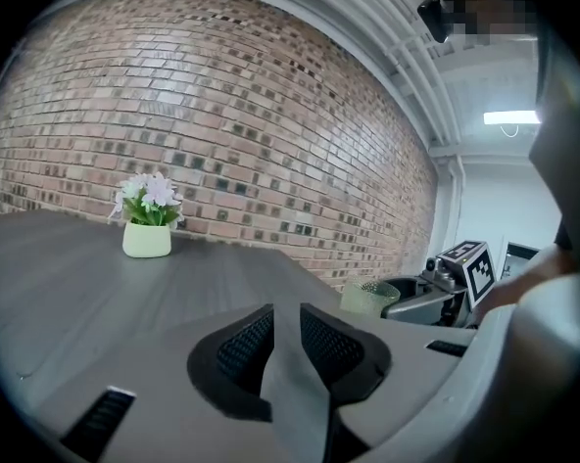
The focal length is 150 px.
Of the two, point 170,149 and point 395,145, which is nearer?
point 170,149

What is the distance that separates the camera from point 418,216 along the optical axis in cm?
159.6

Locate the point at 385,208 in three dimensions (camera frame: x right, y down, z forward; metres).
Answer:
(0.805, -0.187, 1.112)

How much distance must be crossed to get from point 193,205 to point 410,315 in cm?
66.0

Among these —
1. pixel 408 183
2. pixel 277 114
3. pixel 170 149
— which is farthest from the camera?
pixel 408 183

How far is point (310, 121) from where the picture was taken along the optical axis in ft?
2.157

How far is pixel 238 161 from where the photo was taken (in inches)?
21.62

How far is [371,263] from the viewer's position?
1150 millimetres

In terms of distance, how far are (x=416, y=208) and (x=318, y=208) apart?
5.338 feet

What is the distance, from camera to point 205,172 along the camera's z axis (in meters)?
0.500

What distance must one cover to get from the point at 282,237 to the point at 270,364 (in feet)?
1.928

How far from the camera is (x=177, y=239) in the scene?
46.7 cm

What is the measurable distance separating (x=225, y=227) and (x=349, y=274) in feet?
2.921

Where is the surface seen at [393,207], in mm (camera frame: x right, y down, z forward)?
(940, -219, 1176)

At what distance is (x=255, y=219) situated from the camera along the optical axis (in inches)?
24.86

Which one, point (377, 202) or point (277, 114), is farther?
point (377, 202)

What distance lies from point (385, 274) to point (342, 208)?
100.6 cm

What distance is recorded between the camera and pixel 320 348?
74 millimetres

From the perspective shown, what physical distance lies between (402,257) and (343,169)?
1.397 m

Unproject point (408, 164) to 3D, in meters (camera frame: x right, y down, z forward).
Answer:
(1.260, -0.705, 1.245)

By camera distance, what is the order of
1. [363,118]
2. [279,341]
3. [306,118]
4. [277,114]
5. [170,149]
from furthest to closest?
1. [363,118]
2. [306,118]
3. [277,114]
4. [170,149]
5. [279,341]

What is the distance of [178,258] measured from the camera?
327mm
